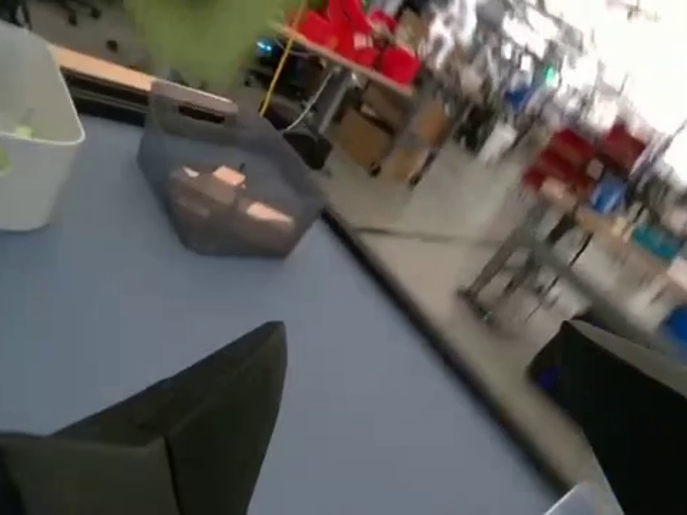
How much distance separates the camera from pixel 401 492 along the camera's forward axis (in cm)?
32.5

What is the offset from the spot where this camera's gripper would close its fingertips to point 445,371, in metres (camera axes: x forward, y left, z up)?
(0.371, -0.089, -0.100)

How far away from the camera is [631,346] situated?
0.276 feet

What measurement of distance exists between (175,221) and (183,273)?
2.36 inches

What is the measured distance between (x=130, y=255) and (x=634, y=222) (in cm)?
285.3

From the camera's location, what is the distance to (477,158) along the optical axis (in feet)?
14.73

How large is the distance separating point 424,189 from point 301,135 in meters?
1.58

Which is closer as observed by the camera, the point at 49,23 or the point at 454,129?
the point at 49,23

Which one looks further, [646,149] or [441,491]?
[646,149]

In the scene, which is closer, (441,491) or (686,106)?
(441,491)

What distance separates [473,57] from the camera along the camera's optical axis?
3691 millimetres

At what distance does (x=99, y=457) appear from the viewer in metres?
0.05

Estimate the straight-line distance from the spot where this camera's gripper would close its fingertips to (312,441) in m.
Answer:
0.24

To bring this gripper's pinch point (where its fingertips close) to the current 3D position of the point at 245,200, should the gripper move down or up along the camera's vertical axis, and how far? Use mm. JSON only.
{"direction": "up", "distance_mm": 69}

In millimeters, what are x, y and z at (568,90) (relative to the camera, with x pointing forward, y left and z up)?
(3653, -1837, 1360)

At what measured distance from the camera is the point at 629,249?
2.23 m

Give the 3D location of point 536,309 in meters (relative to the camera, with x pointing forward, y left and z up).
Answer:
(3.060, -1.307, -0.354)

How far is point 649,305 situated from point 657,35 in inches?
75.79

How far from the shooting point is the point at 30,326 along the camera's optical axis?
0.29 metres

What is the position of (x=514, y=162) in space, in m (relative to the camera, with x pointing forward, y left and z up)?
(4.299, -1.623, 0.903)

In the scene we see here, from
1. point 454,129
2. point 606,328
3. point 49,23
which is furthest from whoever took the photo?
point 454,129

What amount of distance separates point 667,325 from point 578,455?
1584 millimetres

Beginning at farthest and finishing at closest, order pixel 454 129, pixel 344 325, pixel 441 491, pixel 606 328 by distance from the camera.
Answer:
pixel 454 129 > pixel 606 328 > pixel 344 325 > pixel 441 491

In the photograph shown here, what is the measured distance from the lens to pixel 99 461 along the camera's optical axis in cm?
4.8

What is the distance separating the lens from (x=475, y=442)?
40.9cm

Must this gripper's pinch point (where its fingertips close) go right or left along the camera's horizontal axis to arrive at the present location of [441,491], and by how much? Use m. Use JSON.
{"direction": "right", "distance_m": 0.056}

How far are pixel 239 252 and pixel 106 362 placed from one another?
17.5 centimetres
